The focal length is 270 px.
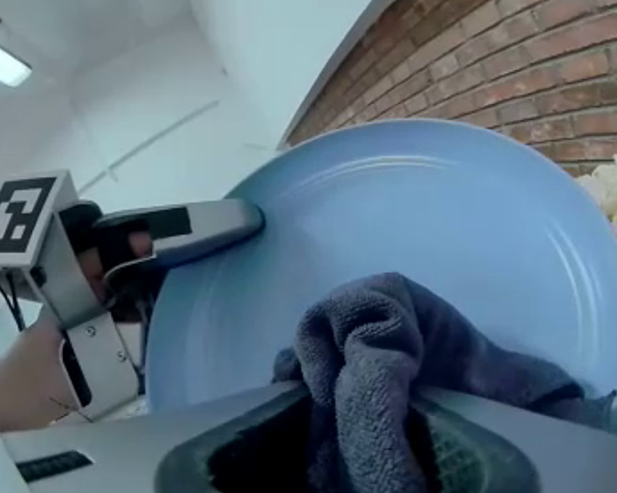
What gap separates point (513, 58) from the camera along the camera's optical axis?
0.43 m

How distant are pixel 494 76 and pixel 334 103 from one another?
0.98 meters

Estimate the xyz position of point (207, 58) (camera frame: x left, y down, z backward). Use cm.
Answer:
(113.5, -200.4, -253.0)

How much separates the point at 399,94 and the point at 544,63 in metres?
0.55

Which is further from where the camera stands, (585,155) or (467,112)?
(467,112)

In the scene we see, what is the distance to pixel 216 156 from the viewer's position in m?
2.68

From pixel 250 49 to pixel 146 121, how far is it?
1577 millimetres

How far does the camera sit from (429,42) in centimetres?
62.0

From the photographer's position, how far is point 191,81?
253.6cm

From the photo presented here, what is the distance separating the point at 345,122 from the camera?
139.4 centimetres

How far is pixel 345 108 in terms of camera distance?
4.268 feet

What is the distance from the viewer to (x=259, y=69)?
1667 mm

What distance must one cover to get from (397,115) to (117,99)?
2.97m

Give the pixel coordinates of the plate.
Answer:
(433, 226)

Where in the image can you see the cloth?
(370, 404)

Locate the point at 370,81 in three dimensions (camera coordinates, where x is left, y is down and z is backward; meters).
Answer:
(-0.238, -0.676, -0.983)

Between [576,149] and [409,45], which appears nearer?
[576,149]

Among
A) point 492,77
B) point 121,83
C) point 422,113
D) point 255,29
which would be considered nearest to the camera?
point 492,77

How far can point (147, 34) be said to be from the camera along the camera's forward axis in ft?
7.75
